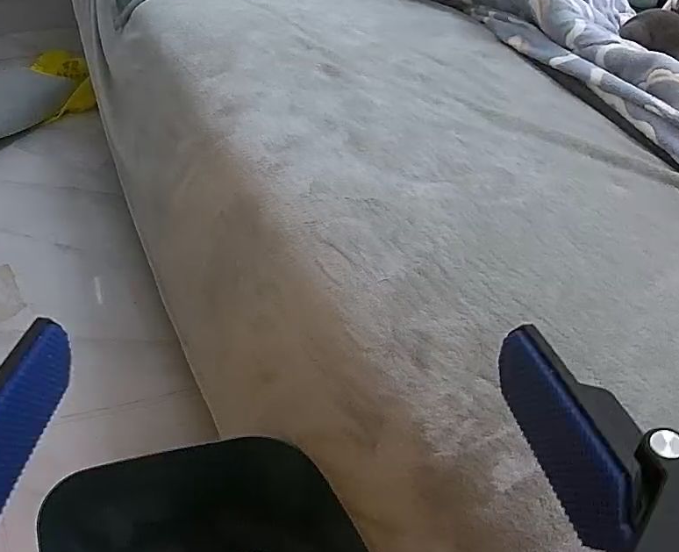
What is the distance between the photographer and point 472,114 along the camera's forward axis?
581mm

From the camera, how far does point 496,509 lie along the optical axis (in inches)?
10.23

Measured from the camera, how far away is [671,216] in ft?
1.531

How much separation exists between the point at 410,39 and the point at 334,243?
1.755 feet

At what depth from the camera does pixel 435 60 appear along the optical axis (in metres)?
0.724

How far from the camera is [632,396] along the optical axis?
286mm

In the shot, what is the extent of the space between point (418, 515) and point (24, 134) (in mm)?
1337

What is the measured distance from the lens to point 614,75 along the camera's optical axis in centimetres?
66.0

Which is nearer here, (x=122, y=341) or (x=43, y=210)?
(x=122, y=341)

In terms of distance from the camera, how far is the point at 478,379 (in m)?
0.304

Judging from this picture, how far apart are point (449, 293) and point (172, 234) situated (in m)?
0.427

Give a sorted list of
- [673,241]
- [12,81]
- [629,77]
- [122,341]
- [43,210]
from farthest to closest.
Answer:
[12,81] > [43,210] > [122,341] > [629,77] > [673,241]

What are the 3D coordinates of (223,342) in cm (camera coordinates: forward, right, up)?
(53.3, -11.5, -6.9)

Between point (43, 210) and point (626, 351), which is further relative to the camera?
point (43, 210)

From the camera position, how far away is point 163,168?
68.5 centimetres

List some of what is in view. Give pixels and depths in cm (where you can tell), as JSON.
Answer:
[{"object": "grey cat", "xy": [676, 32], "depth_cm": 80.4}, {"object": "dark teal trash bin", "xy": [330, 506], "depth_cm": 39.1}, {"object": "blue duvet", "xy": [593, 6]}]

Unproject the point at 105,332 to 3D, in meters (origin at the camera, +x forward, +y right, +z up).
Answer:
(0.805, -0.368, -0.101)

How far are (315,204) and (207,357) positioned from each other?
0.843 feet
